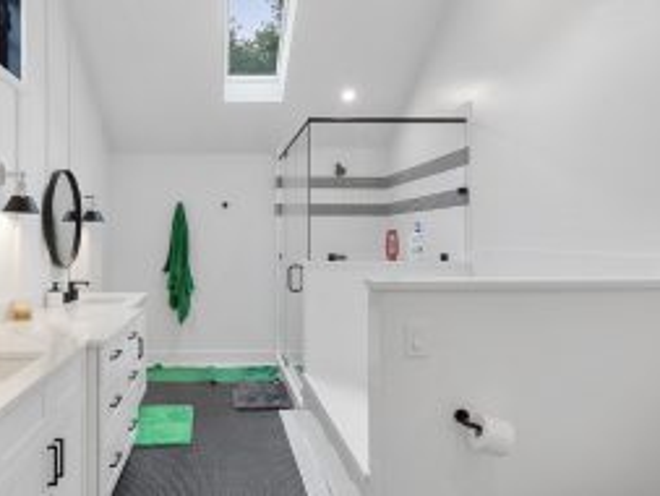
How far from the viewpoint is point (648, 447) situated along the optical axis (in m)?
2.08

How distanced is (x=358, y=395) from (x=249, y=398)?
4.56 feet

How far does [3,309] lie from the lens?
2650mm

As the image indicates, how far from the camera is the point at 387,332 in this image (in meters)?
1.86

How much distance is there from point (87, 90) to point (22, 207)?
6.71 feet

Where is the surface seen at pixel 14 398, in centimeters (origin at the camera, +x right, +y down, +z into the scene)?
(-79, 37, 145)

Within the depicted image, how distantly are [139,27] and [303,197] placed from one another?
1.65 metres

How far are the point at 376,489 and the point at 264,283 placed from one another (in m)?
3.71

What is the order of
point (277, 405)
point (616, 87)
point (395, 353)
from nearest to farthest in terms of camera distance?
point (395, 353) < point (616, 87) < point (277, 405)

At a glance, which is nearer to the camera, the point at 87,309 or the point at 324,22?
the point at 87,309

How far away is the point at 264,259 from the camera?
5.48 m

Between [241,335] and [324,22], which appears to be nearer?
[324,22]

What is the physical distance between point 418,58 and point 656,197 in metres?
2.59

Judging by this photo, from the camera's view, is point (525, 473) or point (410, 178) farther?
point (410, 178)

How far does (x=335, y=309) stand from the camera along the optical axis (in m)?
3.45

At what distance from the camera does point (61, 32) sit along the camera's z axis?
3712 mm

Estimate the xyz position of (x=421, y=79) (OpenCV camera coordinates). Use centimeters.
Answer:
(61, -120, 459)

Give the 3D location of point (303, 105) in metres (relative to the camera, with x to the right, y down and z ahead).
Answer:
(-0.24, -1.12, 4.92)

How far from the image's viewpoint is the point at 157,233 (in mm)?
5304

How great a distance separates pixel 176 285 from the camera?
519cm

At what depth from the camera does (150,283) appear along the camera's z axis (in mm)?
5312

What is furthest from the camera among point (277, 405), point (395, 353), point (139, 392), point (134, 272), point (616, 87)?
point (134, 272)

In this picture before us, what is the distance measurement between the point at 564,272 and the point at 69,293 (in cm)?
261
